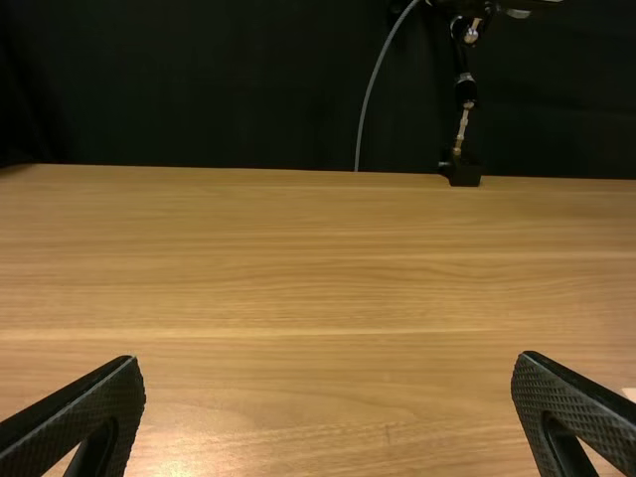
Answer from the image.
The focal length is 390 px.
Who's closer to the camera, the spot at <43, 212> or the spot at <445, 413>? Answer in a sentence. In the depth comparison of the spot at <43, 212> and the spot at <445, 413>, the closer one is the spot at <445, 413>.
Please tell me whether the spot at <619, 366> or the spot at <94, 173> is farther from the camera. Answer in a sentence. When the spot at <619, 366> and the spot at <94, 173> are compared by camera distance, the farther is the spot at <94, 173>.
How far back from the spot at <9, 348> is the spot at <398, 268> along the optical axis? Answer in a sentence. The depth of the spot at <398, 268> exceeds that of the spot at <9, 348> by 116 millimetres.
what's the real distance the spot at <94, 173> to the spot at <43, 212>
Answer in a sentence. The estimated distance from the spot at <43, 212> to the spot at <94, 173> is 121 millimetres.
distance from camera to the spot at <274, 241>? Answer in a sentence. From the viewpoint of this photo, the spot at <274, 241> is 426 millimetres away.
